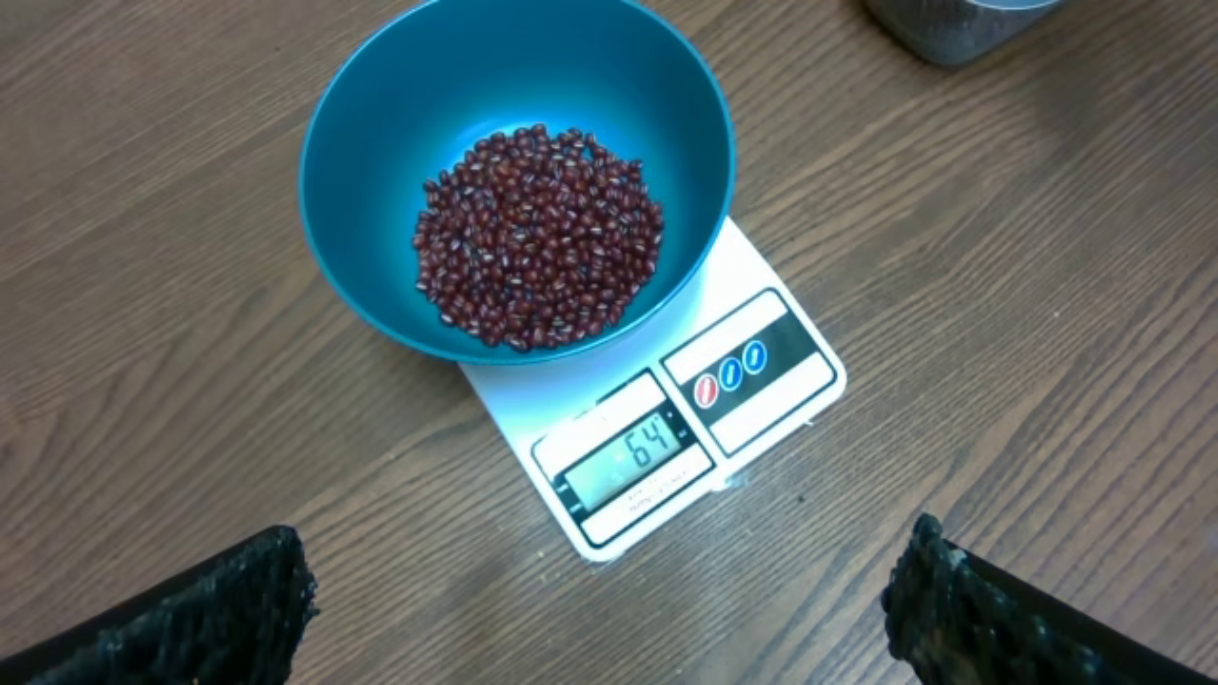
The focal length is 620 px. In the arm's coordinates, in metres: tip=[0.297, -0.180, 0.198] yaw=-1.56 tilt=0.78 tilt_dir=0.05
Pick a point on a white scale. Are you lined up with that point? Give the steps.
White scale: at (636, 419)
Where the gripper would land, going straight down: (621, 553)
Error right in the picture ≈ 0.007 m
Error up in the picture ≈ 0.059 m
Picture right, in the arm's axes = (cos(yaw), sin(yaw)) = (cos(-1.56), sin(-1.56)) = (0.011, -1.000)
Picture up, in the arm's axes = (-sin(yaw), cos(yaw)) = (1.000, 0.011)
Move = error right * picture right + error up * picture up = 0.007 * (0.011, -1.000) + 0.059 * (1.000, 0.011) = (0.059, -0.006) m
Goal = tip + move = (0.297, -0.180) + (0.059, -0.006) = (0.356, -0.186) m
Distance to move = sqrt(0.059^2 + (-0.006)^2) = 0.059 m
Lined up (within 0.02 m)? 0.059 >= 0.02, so no
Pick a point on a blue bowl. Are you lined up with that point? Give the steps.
Blue bowl: at (480, 67)
Where the gripper would land, going straight down: (621, 553)
Error right in the picture ≈ -0.066 m
Error up in the picture ≈ 0.214 m
Picture right, in the arm's axes = (cos(yaw), sin(yaw)) = (cos(-1.56), sin(-1.56)) = (0.011, -1.000)
Picture up, in the arm's axes = (-sin(yaw), cos(yaw)) = (1.000, 0.011)
Move = error right * picture right + error up * picture up = -0.066 * (0.011, -1.000) + 0.214 * (1.000, 0.011) = (0.213, 0.068) m
Goal = tip + move = (0.297, -0.180) + (0.213, 0.068) = (0.510, -0.112) m
Distance to move = sqrt(0.213^2 + 0.068^2) = 0.224 m
Lined up (within 0.02 m)? 0.224 >= 0.02, so no
